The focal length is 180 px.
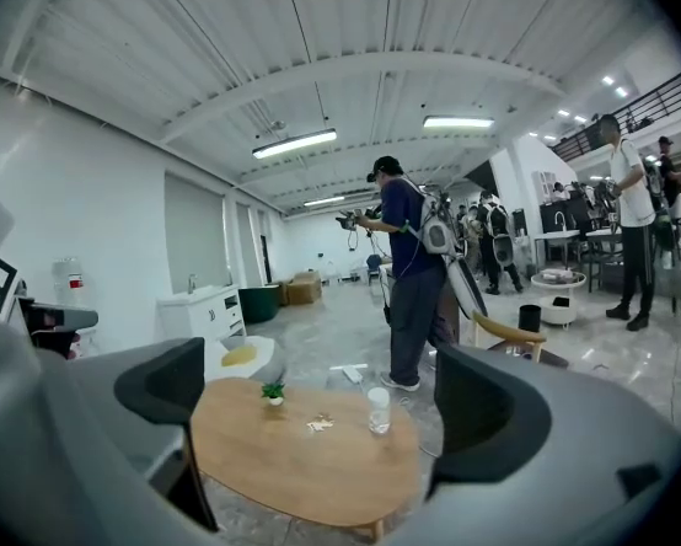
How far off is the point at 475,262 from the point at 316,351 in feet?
12.868

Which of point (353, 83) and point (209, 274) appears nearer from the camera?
point (353, 83)

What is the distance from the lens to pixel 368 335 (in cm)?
220.7

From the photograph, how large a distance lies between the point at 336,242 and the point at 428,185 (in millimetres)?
3226

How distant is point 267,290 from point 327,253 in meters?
2.099

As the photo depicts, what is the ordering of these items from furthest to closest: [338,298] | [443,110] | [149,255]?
[338,298] > [443,110] > [149,255]

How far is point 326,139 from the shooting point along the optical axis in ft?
6.710

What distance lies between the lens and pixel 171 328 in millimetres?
1509

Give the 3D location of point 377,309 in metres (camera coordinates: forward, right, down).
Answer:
(3.102, 0.631, 0.611)

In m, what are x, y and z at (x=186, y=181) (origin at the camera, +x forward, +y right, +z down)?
(2.043, -2.338, -1.361)

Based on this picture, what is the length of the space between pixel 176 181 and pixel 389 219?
2921 mm

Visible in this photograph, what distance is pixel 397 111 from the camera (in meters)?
2.024

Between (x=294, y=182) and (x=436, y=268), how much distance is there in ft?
12.608

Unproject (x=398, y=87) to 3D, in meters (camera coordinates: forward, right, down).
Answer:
(1.567, 0.773, -2.184)

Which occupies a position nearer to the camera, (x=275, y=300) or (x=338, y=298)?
(x=275, y=300)

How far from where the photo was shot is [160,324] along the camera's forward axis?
1485 millimetres

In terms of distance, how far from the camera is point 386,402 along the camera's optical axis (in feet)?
1.630

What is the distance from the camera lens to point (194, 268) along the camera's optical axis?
2.248 meters

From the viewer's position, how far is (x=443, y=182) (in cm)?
469.8

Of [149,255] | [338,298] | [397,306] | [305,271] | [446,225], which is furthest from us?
[305,271]

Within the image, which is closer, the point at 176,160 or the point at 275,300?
the point at 176,160

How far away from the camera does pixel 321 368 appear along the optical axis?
1.641 metres

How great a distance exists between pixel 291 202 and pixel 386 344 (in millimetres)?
3873
